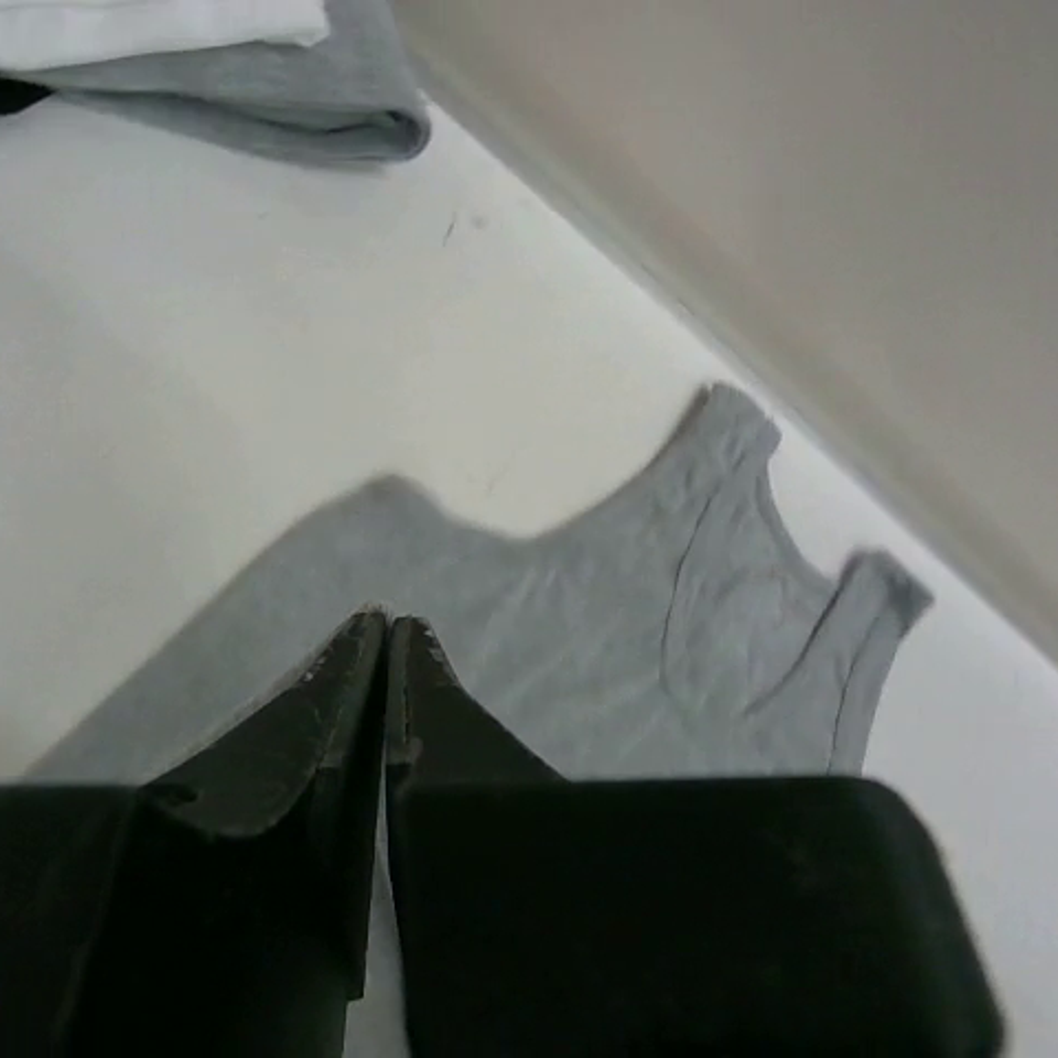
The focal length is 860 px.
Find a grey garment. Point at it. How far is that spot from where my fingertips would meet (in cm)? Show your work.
Where the fingertips would meet: pixel (386, 637), depth: about 14.9 cm
Grey garment: pixel (333, 100), depth: about 37.2 cm
Forward = object depth - fingertip depth = 37.2 - 14.9 = 22.3 cm
Right of the fingertips: about -3.0 cm
Down from the fingertips: about -20.9 cm
Straight-line distance = sqrt(forward^2 + right^2 + down^2) = sqrt(22.3^2 + (-3.0)^2 + (-20.9)^2) = 30.7 cm
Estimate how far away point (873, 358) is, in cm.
49.2
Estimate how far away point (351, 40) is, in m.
0.376
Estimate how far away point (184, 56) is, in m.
0.351
